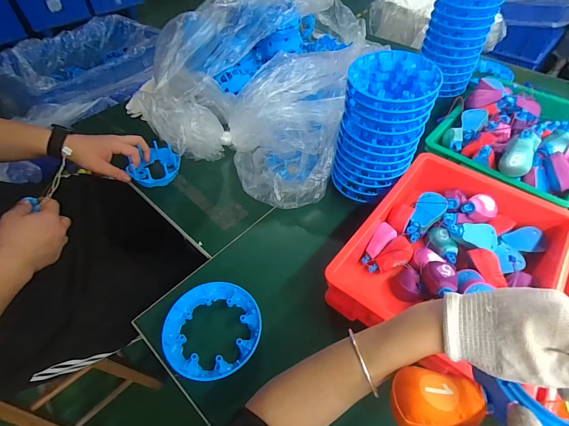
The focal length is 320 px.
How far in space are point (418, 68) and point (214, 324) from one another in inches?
20.23

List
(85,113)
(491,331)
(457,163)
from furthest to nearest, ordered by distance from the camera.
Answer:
(85,113)
(457,163)
(491,331)

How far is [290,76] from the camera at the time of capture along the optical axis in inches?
24.09

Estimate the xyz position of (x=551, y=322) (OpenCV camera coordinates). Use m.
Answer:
(0.166, 0.068, 0.196)

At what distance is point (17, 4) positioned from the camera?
2.04m

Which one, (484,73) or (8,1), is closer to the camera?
(484,73)

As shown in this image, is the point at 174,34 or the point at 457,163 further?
the point at 174,34

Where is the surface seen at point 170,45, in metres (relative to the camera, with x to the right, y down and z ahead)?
(-0.287, -0.421, 0.792)

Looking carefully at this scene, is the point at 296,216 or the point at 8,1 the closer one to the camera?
the point at 296,216

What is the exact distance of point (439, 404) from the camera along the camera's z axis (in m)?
0.23

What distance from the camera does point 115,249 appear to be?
2.054ft

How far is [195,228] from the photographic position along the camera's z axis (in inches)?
23.24

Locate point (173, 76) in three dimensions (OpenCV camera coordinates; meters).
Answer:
(-0.264, -0.327, 0.754)

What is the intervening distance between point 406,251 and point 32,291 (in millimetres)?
563

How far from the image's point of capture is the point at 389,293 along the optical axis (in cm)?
50.4

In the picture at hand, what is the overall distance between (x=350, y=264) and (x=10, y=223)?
50.0cm

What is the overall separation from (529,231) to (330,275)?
0.37 metres

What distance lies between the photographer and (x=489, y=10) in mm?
671

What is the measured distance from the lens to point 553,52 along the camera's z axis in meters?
2.02

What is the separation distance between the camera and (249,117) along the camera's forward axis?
24.58 inches

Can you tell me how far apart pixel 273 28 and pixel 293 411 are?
0.79 m

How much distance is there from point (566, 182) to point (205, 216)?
63.7 centimetres

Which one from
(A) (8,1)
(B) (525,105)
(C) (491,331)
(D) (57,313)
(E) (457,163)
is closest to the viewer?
(C) (491,331)
